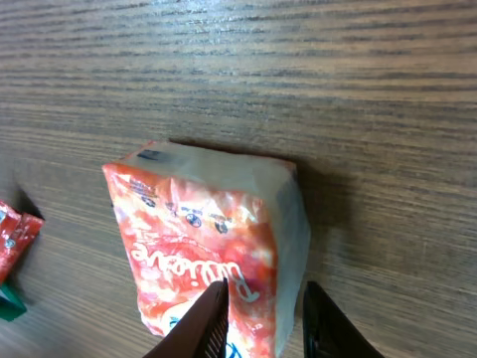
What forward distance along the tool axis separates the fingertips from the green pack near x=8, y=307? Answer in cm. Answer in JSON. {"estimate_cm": 10.8}
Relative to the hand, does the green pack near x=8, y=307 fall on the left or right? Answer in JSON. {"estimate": "left"}
